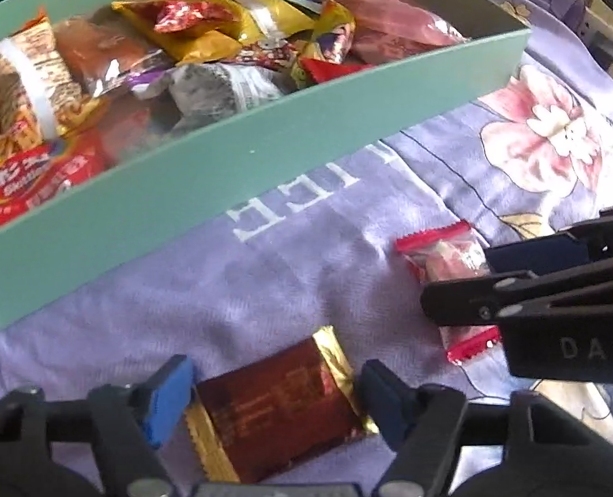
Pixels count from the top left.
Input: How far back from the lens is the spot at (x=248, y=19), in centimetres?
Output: 27.5
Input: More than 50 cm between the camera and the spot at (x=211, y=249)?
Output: No.
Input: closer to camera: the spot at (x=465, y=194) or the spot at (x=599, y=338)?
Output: spot at (x=599, y=338)
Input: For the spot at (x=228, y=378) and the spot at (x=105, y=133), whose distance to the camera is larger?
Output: spot at (x=105, y=133)
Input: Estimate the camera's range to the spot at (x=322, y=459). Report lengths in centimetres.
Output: 15.0
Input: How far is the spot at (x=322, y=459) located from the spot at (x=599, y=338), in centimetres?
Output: 11.0
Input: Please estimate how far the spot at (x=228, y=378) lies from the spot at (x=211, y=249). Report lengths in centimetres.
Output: 7.0
